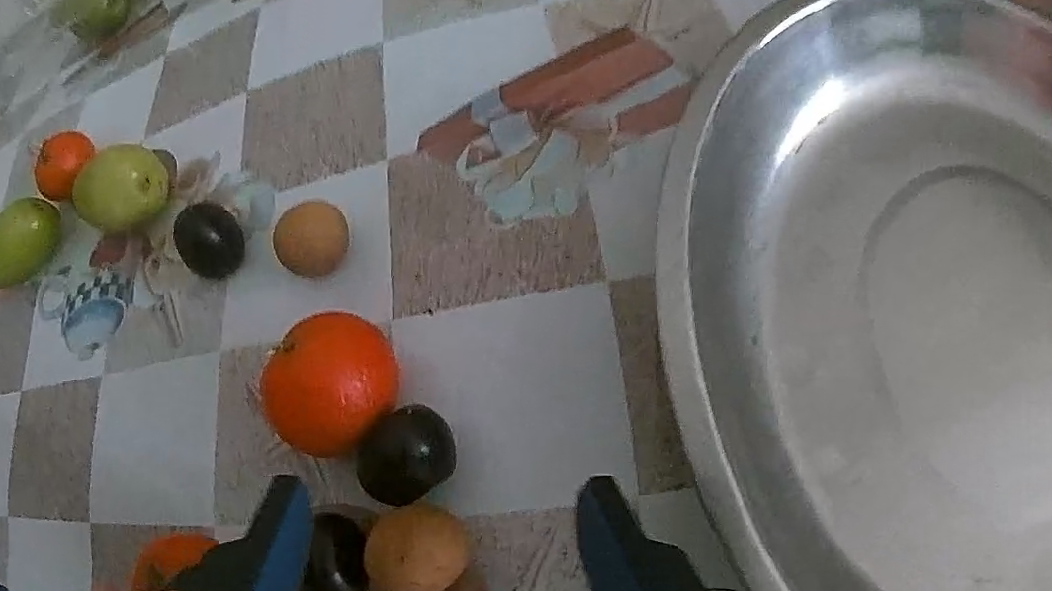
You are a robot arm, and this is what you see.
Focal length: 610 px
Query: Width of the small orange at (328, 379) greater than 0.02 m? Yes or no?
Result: yes
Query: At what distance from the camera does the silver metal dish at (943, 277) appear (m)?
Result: 0.13 m from the camera.
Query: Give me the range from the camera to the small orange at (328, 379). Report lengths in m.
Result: Maybe 0.15 m.
